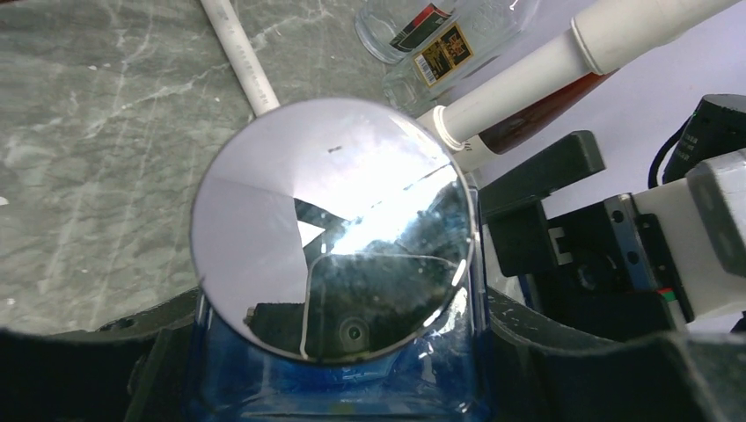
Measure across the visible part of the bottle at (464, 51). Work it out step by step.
Physical size ≈ 6.4 cm
Endpoints: (444, 25), (477, 68)
Size in the image = √((477 − 444)² + (68 − 25)²) = 54 px
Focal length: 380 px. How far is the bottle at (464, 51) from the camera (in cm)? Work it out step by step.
Distance from the camera = focal length × physical size / size in the image = 380 × 6.4 / 54 = 45.0 cm
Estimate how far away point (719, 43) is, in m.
0.472
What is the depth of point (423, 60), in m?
0.484
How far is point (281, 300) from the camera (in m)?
0.073
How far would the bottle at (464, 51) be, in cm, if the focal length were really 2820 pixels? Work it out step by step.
Distance from the camera = focal length × physical size / size in the image = 2820 × 6.4 / 54 = 334.2 cm
